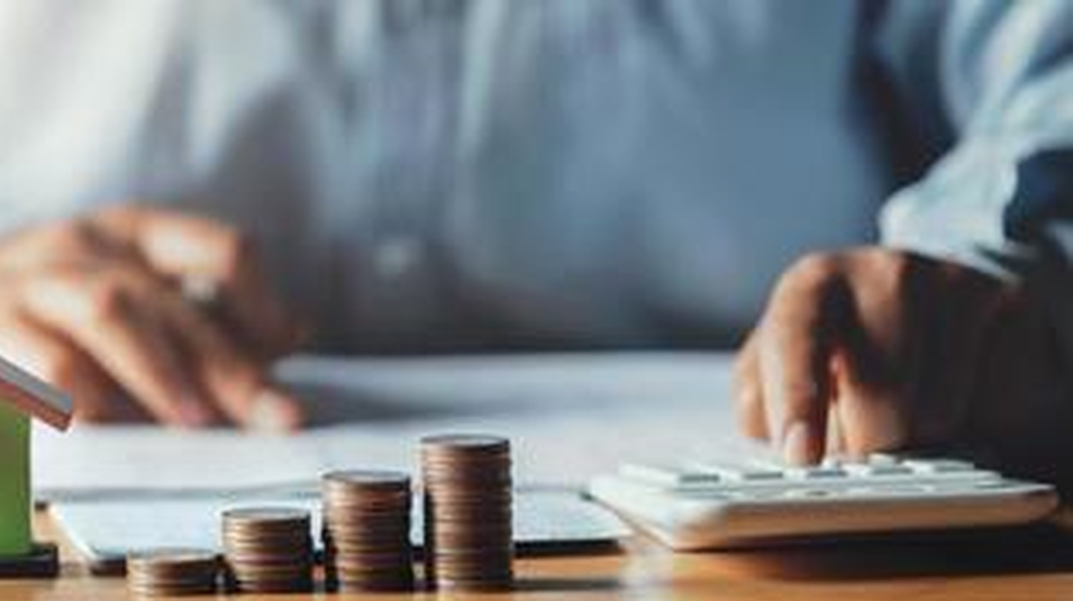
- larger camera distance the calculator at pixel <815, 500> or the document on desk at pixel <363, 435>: document on desk
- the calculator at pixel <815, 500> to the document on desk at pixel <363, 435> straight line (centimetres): 33.7
